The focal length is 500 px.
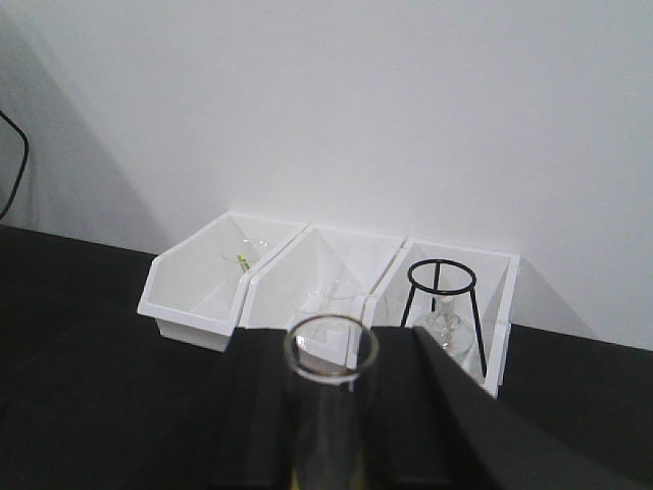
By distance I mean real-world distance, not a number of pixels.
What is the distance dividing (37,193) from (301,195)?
2.026ft

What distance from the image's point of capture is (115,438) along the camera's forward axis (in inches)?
22.51

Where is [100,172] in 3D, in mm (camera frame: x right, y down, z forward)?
(-430, -110, 961)

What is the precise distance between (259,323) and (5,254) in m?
0.659

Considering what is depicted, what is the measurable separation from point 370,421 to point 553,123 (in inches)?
24.22

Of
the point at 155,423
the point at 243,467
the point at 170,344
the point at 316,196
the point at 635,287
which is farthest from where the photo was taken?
the point at 316,196

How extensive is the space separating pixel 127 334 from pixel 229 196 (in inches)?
10.75

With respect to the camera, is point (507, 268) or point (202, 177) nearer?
point (507, 268)

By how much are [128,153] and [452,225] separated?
588 millimetres

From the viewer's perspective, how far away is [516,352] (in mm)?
687

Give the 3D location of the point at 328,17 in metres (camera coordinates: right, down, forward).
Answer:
(0.001, -0.285, 0.679)

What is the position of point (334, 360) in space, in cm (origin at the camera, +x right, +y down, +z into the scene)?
(0.1, 2.4, 9.1)

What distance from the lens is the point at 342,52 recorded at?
0.690 meters

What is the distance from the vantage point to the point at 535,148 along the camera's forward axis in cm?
64.1

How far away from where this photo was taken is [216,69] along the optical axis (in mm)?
776

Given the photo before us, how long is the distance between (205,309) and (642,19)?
2.228 ft

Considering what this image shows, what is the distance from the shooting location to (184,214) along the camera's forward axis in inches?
36.30

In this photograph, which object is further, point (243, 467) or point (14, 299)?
point (14, 299)

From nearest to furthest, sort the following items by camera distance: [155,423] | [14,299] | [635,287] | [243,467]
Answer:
[243,467]
[155,423]
[635,287]
[14,299]

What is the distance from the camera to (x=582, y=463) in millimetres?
68

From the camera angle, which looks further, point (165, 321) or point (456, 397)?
point (165, 321)

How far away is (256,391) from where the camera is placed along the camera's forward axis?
0.311 ft

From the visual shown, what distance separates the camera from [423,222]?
29.20 inches
